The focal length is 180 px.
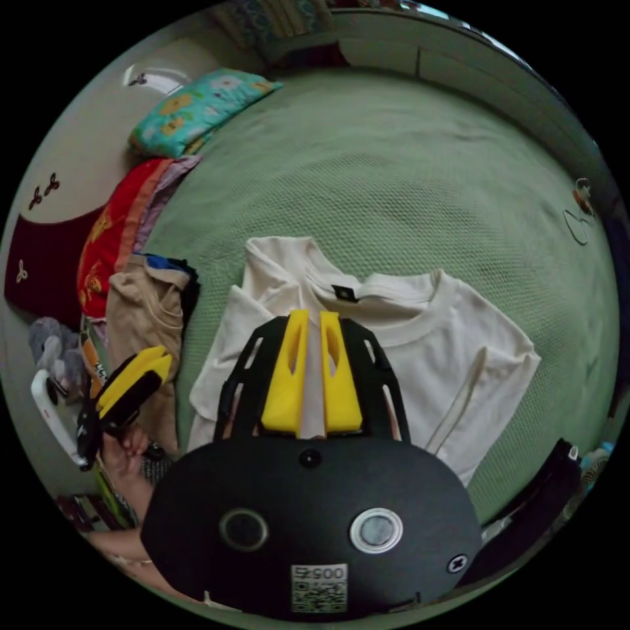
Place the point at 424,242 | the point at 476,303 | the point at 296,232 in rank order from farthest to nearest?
the point at 296,232 → the point at 424,242 → the point at 476,303

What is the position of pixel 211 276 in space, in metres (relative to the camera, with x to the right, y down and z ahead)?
(-0.165, -0.069, 0.254)

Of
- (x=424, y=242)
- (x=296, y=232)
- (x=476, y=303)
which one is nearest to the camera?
(x=476, y=303)

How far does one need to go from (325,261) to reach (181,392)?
12.25 inches

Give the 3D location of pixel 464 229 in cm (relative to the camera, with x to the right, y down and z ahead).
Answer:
(20.5, -12.7, 18.9)

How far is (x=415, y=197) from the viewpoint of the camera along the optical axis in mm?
207

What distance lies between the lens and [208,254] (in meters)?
0.266

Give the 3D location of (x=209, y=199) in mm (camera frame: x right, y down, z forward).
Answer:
(-228, -254, 299)

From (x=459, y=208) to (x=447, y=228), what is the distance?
55 millimetres

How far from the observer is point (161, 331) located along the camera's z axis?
0.204 meters

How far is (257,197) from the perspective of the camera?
26.2 cm

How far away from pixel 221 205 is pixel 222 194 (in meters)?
0.035

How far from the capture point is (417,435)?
174mm

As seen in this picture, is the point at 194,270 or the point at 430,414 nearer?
the point at 430,414

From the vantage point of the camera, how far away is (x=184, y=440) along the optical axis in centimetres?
24.5

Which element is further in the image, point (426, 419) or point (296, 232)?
point (296, 232)

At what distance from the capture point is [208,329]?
0.244 metres

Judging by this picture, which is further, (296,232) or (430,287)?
(296,232)

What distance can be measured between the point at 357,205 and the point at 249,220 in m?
0.167

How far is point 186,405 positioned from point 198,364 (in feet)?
0.277

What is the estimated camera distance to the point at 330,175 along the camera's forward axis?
0.777 ft

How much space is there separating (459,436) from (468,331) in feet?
0.429

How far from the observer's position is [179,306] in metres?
0.214
